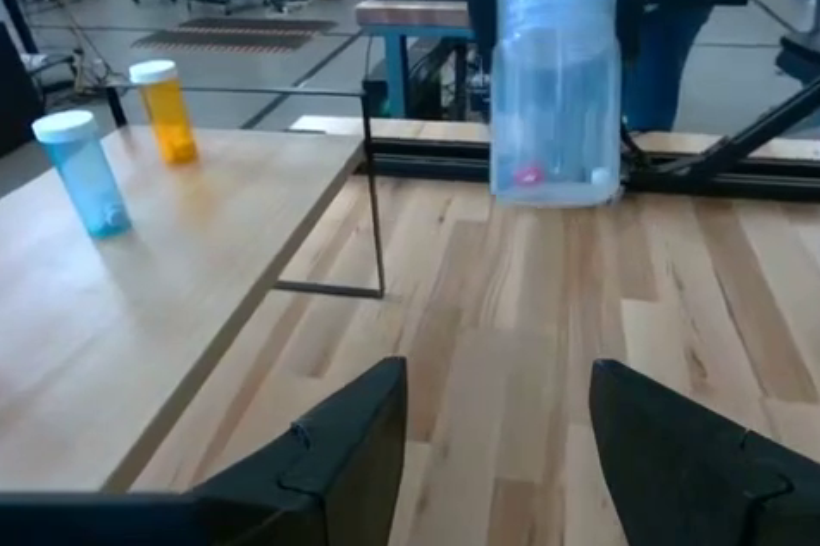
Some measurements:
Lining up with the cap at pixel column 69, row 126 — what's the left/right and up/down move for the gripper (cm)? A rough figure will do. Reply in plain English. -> Needs 20 cm to the left and 4 cm up to point at the cap at pixel column 69, row 126.
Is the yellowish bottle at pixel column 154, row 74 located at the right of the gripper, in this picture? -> No
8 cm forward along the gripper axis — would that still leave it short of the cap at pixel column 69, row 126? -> Yes
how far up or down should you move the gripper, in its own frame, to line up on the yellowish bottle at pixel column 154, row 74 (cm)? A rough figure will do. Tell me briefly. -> It's 6 cm up.
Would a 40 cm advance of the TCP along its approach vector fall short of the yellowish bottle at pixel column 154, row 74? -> No
